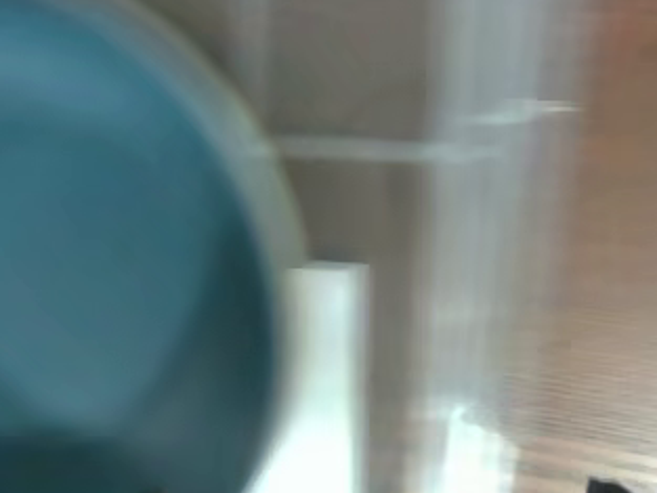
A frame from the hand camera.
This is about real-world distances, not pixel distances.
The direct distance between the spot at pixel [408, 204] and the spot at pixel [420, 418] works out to 8.4 cm.
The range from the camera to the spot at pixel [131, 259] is 24.4 cm.
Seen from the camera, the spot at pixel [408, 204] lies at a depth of 24.5 cm.
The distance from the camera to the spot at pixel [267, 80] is 24.3 cm.
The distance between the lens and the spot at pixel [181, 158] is 23.0 cm.
